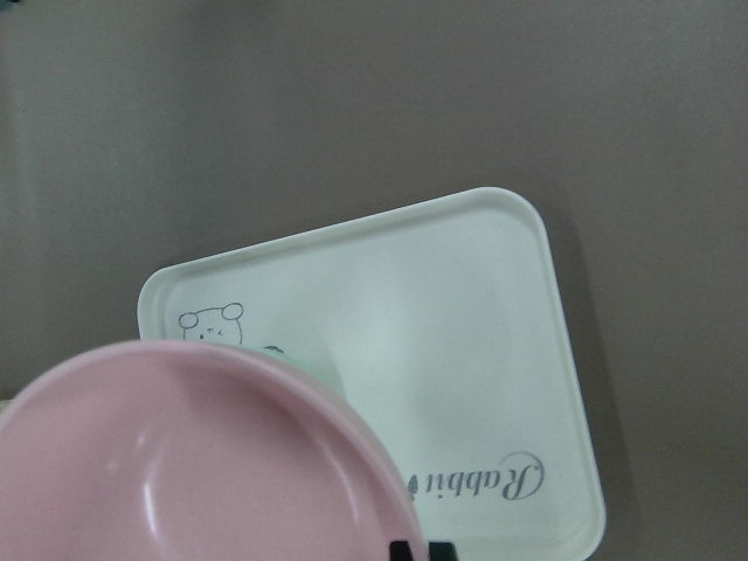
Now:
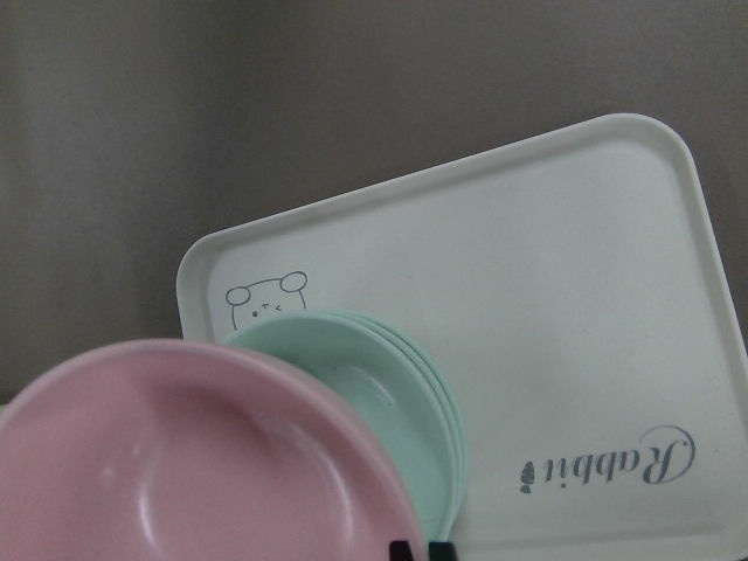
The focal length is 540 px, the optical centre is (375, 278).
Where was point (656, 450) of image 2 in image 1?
[513, 472]
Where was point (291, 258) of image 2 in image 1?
[231, 292]
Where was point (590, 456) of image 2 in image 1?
[462, 473]
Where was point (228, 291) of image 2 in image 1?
[181, 316]
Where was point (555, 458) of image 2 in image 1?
[434, 473]
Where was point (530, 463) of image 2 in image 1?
[414, 476]
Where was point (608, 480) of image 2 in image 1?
[475, 494]
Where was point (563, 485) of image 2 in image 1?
[440, 496]
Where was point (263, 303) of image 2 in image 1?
[208, 328]
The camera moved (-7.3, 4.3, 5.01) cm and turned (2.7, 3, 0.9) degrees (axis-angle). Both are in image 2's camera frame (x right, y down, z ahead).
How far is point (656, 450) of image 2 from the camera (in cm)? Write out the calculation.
Match in image 1: (513, 472)
Lens distortion: small
Without the rotation = (513, 472) rotated by (-2.7, -3, -0.9) degrees = (489, 497)
Shift in x = 489 - 656 = -167 px
Pixels from centre = 489 - 375 = 114 px
Depth = (focal length * move right - pixels from centre * move ahead) / shift = (540 * (-7.3) - 114 * 5.01) / (-167) = (-3942 - 571.14) / (-167) = -4513.14 / (-167) = 27.0 cm
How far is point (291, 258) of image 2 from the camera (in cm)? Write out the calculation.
Match in image 1: (231, 292)
Lens distortion: small
Without the rotation = (231, 292) rotated by (-2.7, -3, -0.9) degrees = (200, 320)
Shift in x = 200 - 291 = -91 px
Pixels from centre = 200 - 375 = -175 px
Depth = (focal length * move right - pixels from centre * move ahead) / shift = (540 * (-7.3) - (-175) * 5.01) / (-91) = (-3942 - (-876.75)) / (-91) = -3065.25 / (-91) = 33.7 cm
